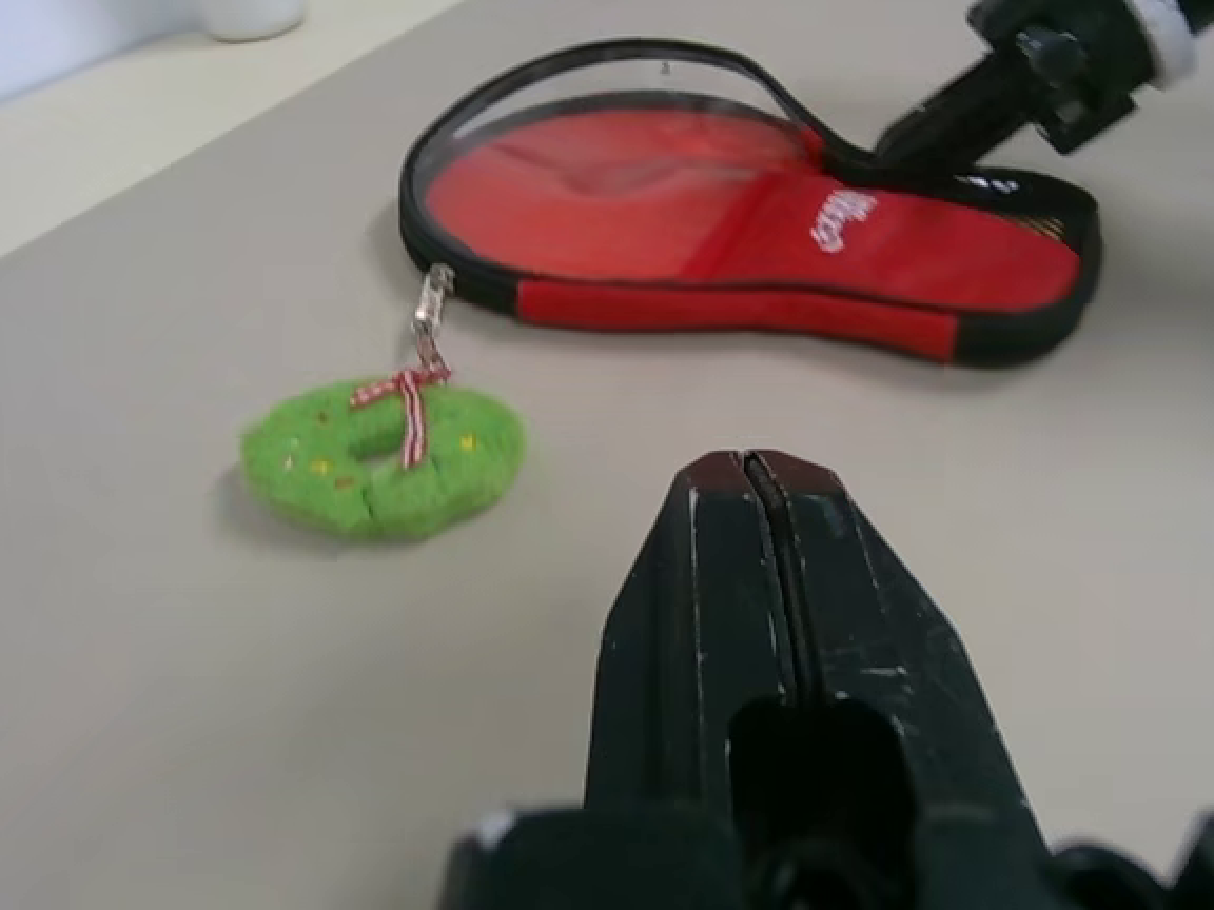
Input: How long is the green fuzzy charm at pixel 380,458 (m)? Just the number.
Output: 0.078
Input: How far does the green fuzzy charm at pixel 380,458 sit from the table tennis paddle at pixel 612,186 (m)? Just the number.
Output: 0.154
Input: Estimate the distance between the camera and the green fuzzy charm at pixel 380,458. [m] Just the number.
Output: 0.231
